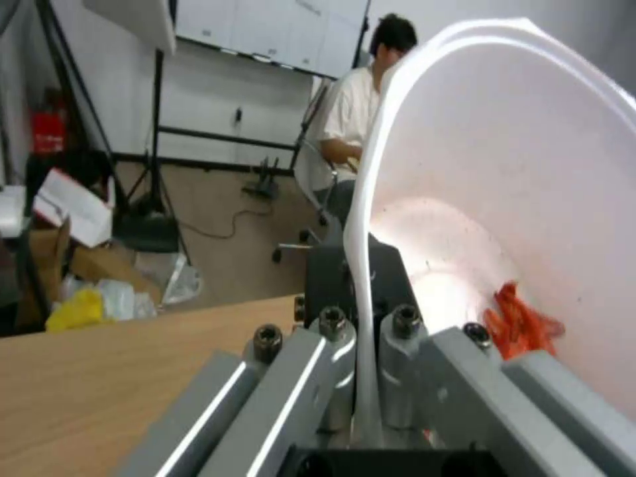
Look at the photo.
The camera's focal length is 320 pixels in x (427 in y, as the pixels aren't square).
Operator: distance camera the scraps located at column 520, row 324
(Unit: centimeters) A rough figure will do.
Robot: It's roughly 21 cm from the lens.
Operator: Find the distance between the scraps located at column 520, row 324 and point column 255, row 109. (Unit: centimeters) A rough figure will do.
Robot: About 299 cm, straight-line.
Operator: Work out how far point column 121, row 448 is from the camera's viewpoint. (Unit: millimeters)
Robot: Point column 121, row 448 sits about 421 mm away.
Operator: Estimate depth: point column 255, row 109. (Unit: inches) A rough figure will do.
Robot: Somewhere near 116 in.
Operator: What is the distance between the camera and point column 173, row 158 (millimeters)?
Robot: 2778 mm, roughly.
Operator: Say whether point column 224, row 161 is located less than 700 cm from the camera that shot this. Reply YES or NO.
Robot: YES
